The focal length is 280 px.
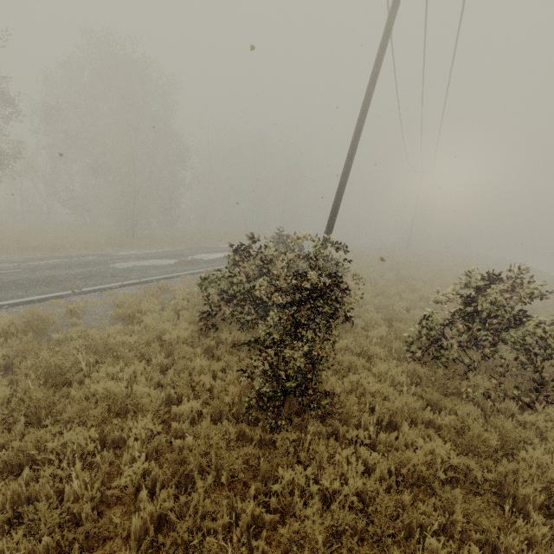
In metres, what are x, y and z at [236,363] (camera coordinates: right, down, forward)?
(-0.90, 1.94, 6.18)

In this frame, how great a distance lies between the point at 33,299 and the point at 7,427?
6.26 m

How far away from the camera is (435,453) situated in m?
4.08

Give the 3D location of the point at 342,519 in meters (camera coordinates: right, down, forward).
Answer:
(0.74, 2.76, 3.14)

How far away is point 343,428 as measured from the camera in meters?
4.75

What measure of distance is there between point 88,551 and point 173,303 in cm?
669

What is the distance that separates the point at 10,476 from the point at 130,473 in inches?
69.4

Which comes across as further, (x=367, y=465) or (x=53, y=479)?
(x=367, y=465)

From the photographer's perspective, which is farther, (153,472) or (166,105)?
(166,105)

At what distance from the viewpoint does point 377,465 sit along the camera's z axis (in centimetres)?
387

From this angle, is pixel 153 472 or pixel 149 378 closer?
pixel 153 472

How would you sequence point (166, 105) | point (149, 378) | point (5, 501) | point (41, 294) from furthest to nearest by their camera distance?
1. point (166, 105)
2. point (41, 294)
3. point (149, 378)
4. point (5, 501)

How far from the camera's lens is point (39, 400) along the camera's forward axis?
446 centimetres

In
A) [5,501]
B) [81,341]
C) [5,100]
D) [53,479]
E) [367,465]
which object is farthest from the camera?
[5,100]

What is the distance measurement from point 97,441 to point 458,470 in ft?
16.7

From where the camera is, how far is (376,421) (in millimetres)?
5129

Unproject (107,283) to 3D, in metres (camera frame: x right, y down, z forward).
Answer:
(-6.76, 0.26, 11.06)

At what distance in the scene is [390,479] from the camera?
3850mm

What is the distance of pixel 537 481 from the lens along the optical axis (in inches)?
161

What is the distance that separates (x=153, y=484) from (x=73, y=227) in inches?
1223

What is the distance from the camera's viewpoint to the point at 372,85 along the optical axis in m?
8.25

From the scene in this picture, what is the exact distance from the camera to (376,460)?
160 inches
